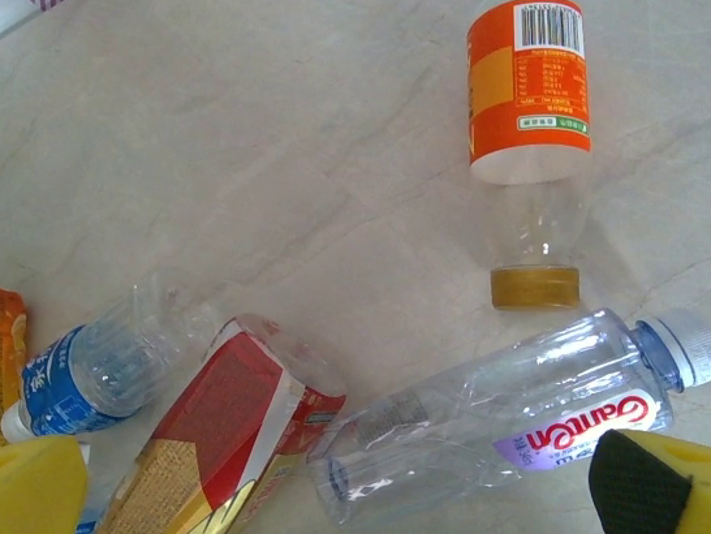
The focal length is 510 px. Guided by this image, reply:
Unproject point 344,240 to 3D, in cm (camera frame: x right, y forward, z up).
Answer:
(-0.7, 31.8, 1.7)

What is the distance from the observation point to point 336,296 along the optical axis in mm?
310

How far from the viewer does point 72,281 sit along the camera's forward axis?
380 millimetres

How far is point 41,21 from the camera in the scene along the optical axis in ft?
1.54

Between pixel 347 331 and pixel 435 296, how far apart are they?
0.06 m

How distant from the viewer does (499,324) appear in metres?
0.28

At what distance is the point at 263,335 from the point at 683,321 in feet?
0.61

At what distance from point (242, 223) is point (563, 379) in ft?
0.72

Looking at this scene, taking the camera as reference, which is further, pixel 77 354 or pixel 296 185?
pixel 296 185

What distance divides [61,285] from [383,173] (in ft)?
0.86

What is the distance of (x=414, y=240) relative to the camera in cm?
30.4

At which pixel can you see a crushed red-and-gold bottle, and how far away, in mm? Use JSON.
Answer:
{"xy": [225, 461], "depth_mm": 238}

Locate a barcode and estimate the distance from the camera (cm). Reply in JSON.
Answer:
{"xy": [550, 28], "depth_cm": 24.5}

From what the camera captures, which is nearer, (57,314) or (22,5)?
(57,314)

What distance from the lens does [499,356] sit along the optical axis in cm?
24.2

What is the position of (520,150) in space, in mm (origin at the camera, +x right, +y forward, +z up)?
(76, 241, 54)

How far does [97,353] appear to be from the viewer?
276 millimetres

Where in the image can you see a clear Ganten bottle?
[505,422]

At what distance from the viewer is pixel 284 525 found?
11.24 inches
